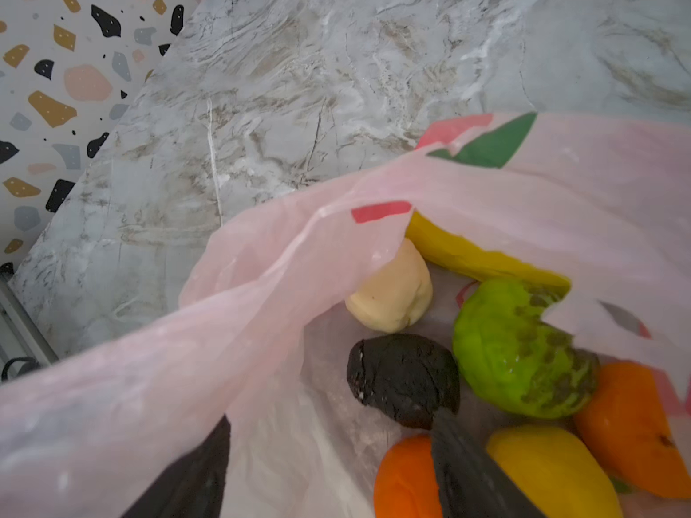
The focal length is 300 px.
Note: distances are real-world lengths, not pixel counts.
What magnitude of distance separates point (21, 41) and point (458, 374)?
643 mm

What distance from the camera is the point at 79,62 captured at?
1.414ft

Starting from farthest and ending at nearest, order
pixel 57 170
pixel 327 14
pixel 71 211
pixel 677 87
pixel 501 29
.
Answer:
pixel 57 170, pixel 71 211, pixel 327 14, pixel 501 29, pixel 677 87

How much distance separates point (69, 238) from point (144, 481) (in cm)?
45.2

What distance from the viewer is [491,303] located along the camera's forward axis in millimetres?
184

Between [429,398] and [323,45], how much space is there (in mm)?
380

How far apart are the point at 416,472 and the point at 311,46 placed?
16.60 inches

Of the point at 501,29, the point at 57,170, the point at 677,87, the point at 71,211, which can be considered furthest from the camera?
the point at 57,170

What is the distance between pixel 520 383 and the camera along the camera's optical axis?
0.550 feet

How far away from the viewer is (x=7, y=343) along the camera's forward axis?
373 millimetres

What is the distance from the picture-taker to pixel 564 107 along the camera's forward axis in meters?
0.268

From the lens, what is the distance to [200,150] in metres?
0.375

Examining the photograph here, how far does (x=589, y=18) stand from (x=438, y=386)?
0.340 metres

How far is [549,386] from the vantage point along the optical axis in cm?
16.5

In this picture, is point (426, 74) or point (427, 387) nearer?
point (427, 387)

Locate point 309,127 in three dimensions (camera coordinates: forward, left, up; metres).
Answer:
(0.336, 0.043, 0.140)

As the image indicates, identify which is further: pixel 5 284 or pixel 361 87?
pixel 5 284

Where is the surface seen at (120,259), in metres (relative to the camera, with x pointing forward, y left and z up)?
(0.361, 0.285, 0.000)

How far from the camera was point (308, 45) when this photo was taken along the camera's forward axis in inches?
14.67

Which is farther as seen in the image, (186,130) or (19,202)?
(19,202)

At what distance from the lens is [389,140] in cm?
30.3

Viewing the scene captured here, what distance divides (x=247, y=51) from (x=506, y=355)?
455 millimetres

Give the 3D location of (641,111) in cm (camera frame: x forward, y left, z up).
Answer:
(25.1, -23.7, 11.1)
